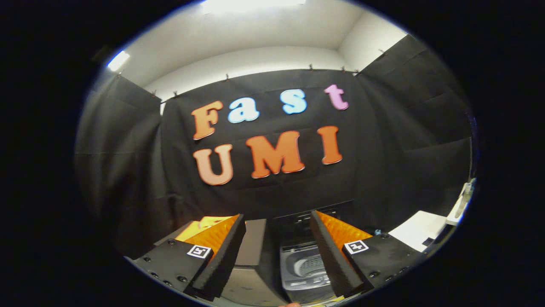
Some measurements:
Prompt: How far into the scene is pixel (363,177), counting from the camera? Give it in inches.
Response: 39.0 in

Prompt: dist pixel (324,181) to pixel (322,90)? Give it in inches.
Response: 35.4 in

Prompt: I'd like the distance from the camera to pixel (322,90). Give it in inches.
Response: 41.8 in

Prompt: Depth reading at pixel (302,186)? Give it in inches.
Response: 38.6 in

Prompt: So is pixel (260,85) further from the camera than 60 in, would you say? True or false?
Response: false

